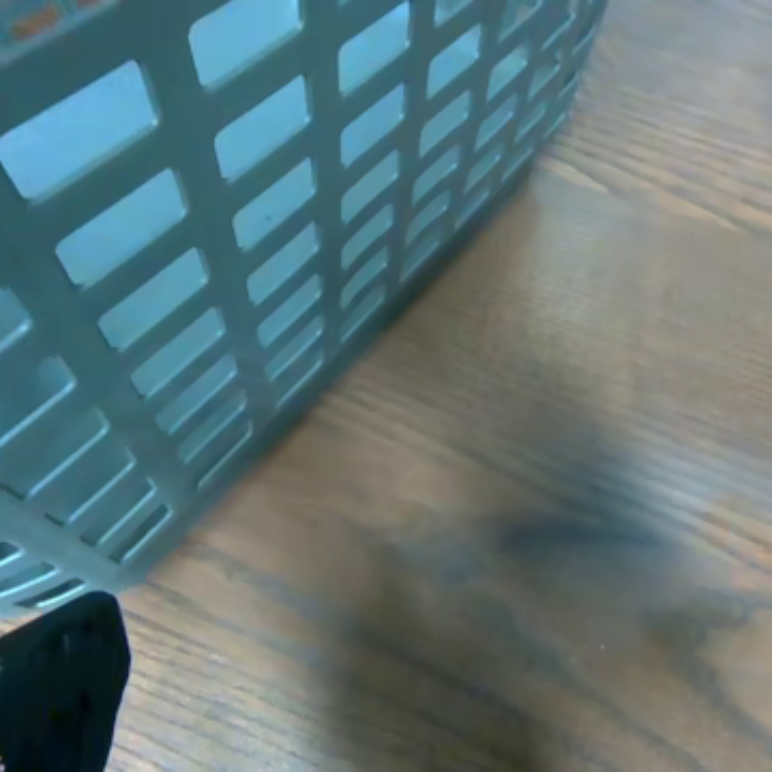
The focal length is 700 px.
How far do I need to slide sideways to line up with the grey basket at (84, 185)? Answer: left: 61 millimeters
Relative to the claw's center line in the wrist camera, how far up or down is the grey basket at (84, 185)? Answer: up: 52 millimeters
Would moving the gripper 90 millimeters in its pointing direction leave it still before the grey basket at (84, 185)? (yes/no) Answer: no
